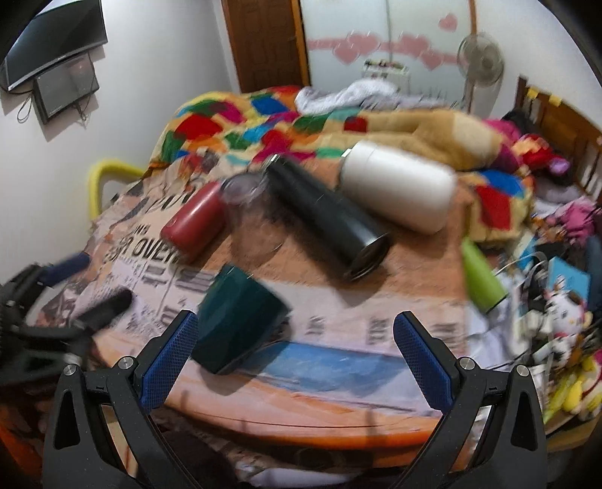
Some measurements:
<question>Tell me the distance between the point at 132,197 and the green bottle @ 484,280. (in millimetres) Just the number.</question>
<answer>972</answer>
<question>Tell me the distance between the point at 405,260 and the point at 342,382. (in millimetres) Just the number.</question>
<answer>148</answer>
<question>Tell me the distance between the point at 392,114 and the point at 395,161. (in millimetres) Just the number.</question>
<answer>472</answer>
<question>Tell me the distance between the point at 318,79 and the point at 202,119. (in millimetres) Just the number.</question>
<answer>1464</answer>
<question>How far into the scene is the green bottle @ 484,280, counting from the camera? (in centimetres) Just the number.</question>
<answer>32</answer>
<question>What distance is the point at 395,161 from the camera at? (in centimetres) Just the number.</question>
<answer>23</answer>
